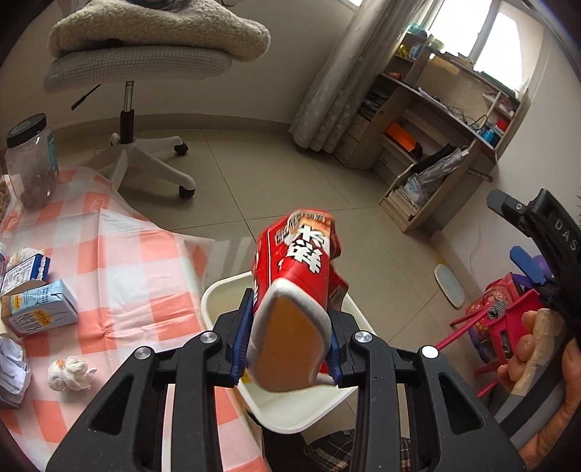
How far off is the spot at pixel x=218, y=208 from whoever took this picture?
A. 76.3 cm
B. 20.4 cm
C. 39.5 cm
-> A
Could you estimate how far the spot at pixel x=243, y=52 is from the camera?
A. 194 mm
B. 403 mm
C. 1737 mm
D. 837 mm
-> B
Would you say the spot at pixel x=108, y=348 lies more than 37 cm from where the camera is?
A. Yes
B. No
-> B
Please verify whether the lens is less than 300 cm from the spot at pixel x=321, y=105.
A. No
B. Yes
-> B
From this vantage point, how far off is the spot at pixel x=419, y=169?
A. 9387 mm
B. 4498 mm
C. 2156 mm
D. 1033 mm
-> D
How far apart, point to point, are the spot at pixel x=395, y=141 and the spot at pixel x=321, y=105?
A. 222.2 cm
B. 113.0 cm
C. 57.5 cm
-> C
